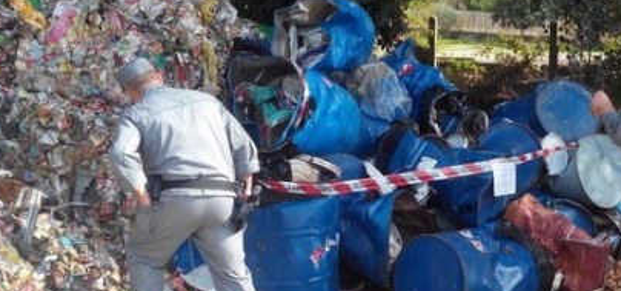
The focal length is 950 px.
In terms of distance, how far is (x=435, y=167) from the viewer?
229 inches

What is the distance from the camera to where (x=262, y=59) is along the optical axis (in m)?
6.53

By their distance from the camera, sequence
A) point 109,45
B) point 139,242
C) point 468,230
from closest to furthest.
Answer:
point 139,242, point 468,230, point 109,45

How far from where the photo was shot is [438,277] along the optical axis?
17.0 feet

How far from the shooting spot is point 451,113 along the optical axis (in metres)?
7.00

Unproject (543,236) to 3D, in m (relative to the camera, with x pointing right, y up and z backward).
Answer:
(1.38, -0.54, -5.59)

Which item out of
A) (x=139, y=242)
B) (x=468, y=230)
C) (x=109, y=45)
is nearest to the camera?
(x=139, y=242)

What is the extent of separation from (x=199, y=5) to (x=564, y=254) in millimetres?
3217

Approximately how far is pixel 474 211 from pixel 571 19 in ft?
8.05

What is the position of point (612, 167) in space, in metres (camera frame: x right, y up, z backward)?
(1.98, -0.14, -6.16)

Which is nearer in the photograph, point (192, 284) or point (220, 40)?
point (192, 284)

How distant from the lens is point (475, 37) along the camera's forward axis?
23.2m

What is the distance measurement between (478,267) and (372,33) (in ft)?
7.57

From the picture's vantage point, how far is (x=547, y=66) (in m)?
9.46

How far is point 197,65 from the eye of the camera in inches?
265

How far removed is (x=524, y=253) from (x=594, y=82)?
3.56 meters

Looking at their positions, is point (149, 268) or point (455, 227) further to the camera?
point (455, 227)

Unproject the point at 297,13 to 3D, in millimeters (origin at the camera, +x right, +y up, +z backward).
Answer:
(-93, 943, -6790)

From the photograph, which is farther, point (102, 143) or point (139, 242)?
point (102, 143)

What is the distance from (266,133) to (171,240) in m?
1.70

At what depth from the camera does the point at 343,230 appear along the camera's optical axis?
560cm

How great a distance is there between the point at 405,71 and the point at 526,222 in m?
1.88

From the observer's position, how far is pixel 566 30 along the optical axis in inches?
313
